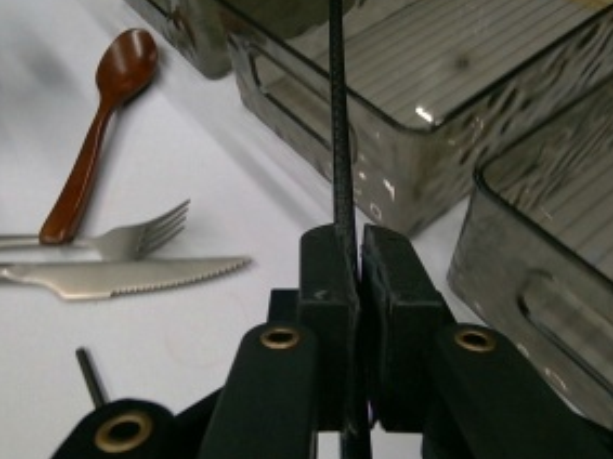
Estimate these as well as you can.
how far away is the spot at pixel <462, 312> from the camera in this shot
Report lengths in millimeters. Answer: 212
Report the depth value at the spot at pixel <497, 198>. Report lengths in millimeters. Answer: 155
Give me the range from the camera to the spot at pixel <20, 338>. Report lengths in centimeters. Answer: 22.6
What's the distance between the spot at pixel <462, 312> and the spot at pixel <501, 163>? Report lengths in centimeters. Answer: 7.5
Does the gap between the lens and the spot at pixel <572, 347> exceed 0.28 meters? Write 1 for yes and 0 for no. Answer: 0
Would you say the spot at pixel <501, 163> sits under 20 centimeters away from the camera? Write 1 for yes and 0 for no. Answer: 1
